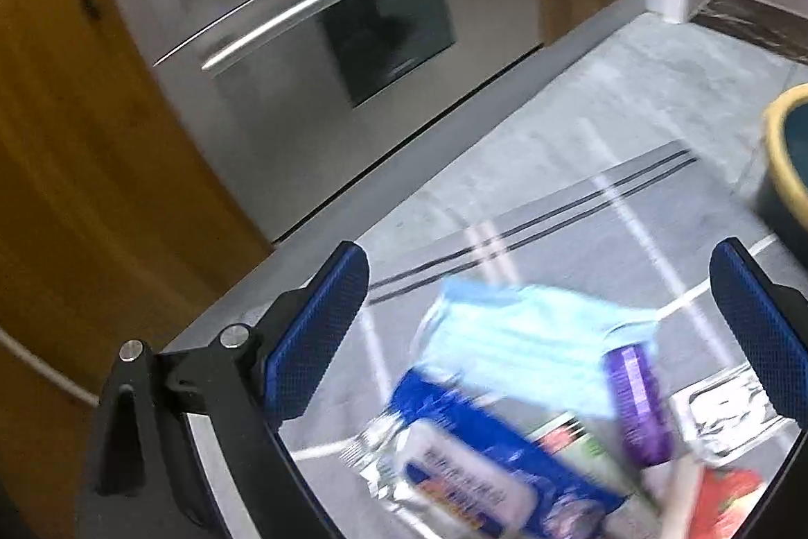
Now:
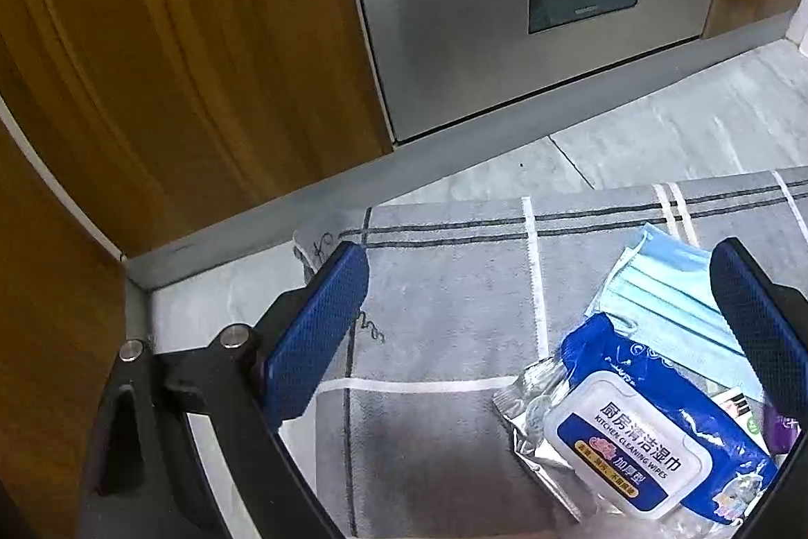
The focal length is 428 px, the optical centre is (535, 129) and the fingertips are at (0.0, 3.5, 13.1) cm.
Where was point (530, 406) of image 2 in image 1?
[375, 457]
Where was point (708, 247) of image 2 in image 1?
[526, 280]
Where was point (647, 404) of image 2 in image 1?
[461, 445]
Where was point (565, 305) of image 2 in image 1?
[401, 361]
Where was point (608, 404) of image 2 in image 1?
[430, 448]
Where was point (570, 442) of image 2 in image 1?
[415, 484]
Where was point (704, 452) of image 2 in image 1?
[524, 483]
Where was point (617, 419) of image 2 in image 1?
[441, 460]
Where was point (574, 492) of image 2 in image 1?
[434, 526]
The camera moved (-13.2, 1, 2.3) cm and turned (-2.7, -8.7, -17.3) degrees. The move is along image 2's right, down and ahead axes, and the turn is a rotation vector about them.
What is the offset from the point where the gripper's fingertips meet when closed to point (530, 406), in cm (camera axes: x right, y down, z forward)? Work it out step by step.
In image 1: (375, 457)
Lens distortion: too large to triangulate
Estimated depth ~ 21.6 cm
Right of the camera ~ -0.3 cm
Down from the camera ~ 16.4 cm
From the fingertips = (right, down, depth) - fingertips = (-0.3, 16.4, 21.6) - (0.0, 3.5, 13.1) = (-0.3, 12.9, 8.5) cm
Between the fingers? no
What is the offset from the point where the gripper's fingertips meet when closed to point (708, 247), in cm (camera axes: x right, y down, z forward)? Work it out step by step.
In image 1: (526, 280)
Lens distortion: too large to triangulate
Estimated depth ~ 32.2 cm
Right of the camera ~ 14.3 cm
Down from the camera ~ 9.7 cm
From the fingertips = (right, down, depth) - fingertips = (14.3, 9.7, 32.2) - (0.0, 3.5, 13.1) = (14.3, 6.2, 19.1) cm
Between the fingers? no
